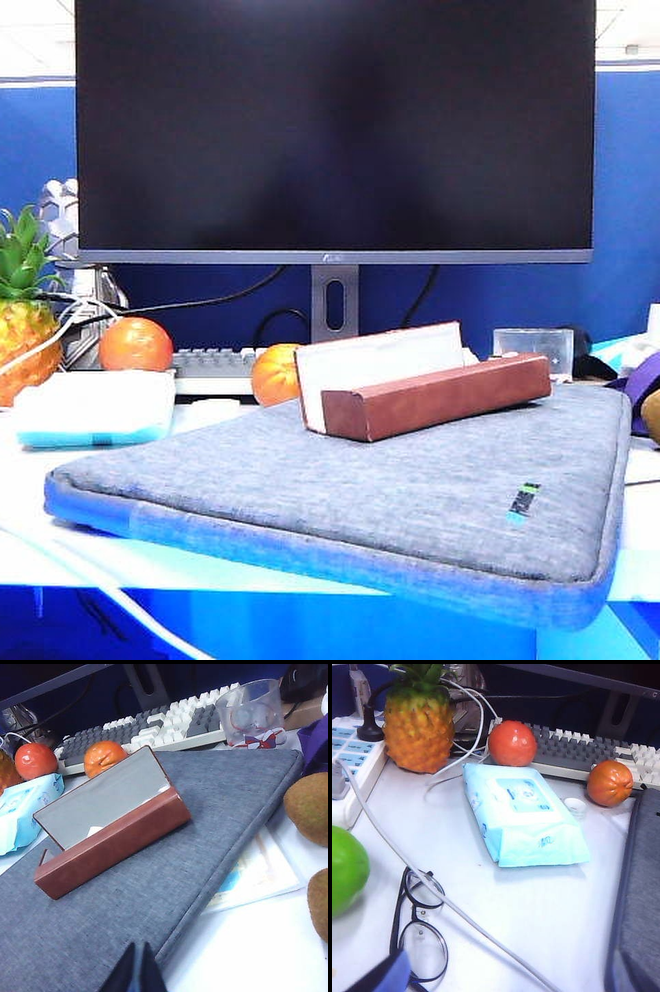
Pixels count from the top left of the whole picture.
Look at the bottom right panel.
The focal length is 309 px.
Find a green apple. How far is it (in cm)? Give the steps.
Pixel: (337, 870)
Opposite edges: (343, 828), (343, 912)
Span in the image = 912 - 828 = 84 px
True span ≈ 7.0 cm
Distance = focal length · true span / span in the image = 309 · 7.0 / 84 = 25.8 cm
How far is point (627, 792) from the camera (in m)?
0.512
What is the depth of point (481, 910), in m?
0.313
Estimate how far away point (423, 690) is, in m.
0.434
